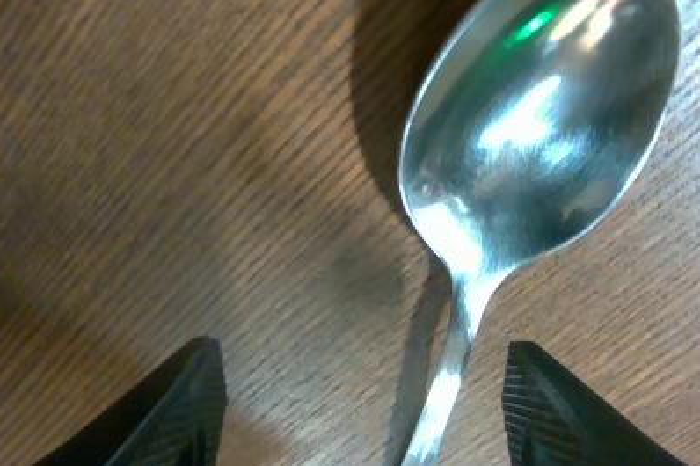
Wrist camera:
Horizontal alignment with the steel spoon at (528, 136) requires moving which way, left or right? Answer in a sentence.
The steel spoon lies to the gripper's right.
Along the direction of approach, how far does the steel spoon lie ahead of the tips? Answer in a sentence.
To be level with the steel spoon, the gripper must still advance 1.7 centimetres.
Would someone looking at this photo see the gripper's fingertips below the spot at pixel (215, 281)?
Yes.
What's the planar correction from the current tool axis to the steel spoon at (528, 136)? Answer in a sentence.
The alignment correction needed for the steel spoon at (528, 136) in the end effector's frame is 2.9 centimetres to the right and 3.5 centimetres up.
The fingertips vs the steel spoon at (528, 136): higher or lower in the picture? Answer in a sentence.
In the picture, the fingertips appear lower than the steel spoon at (528, 136).
